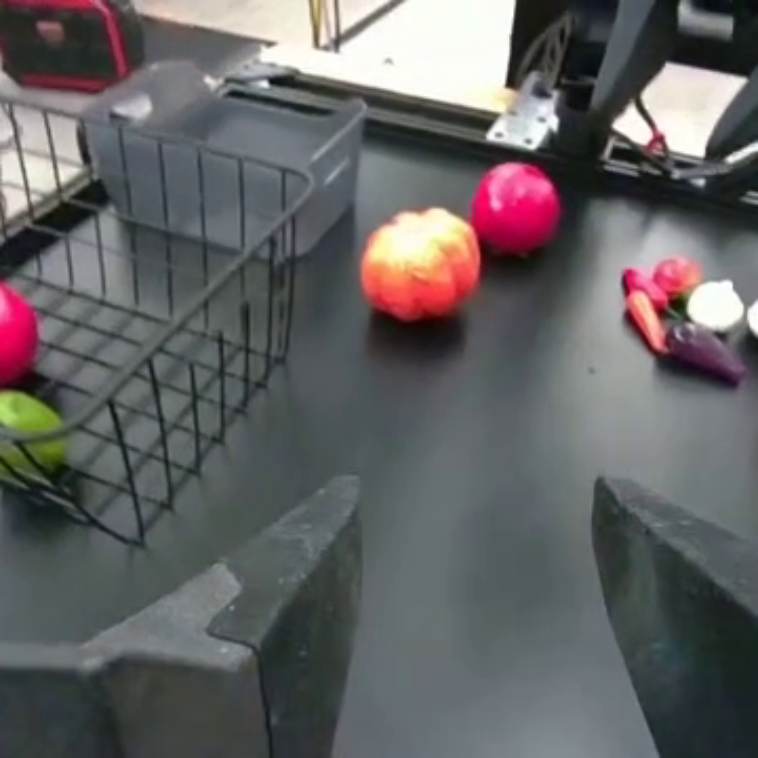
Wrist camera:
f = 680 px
Say the red fruit at (516, 207) is blown leftward. Does it drift toward the edge or the middle of the image?
1) the middle 2) the edge
1
Would it be wrong to say the gripper is to the right of the red fruit at (516, 207) in the wrist camera image?
1) no 2) yes
2
